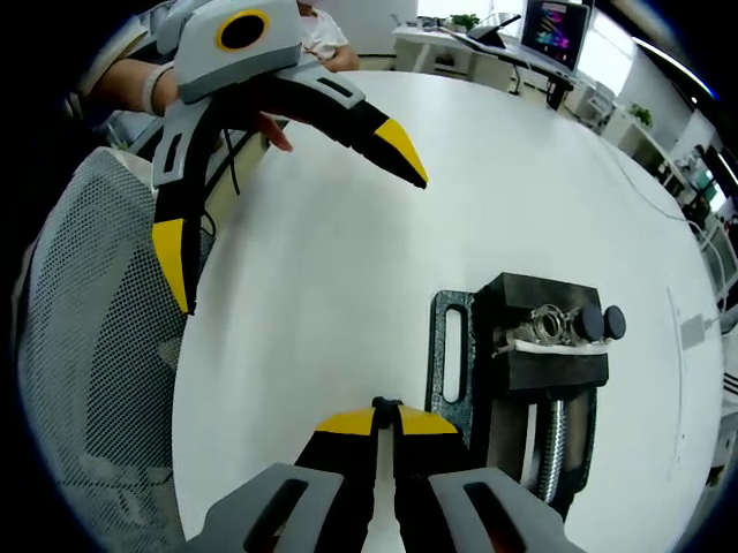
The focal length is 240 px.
Q: How far is pixel <516, 218> away from the stoppered vials at <571, 328>, in mm?
A: 129 mm
Q: How far is pixel <261, 251> away from pixel <522, 127>, in mm?
A: 405 mm
Q: How far is pixel <255, 236> away from pixel <389, 391>, in mm?
A: 154 mm
Q: How far is pixel <453, 229> away from pixel <586, 351>, in mm?
A: 130 mm
Q: please estimate depth for pixel <261, 251>
Give it in mm.
A: 171 mm
Q: Give me the depth of the stoppered vials at <571, 328>. Give it in mm.
A: 95 mm
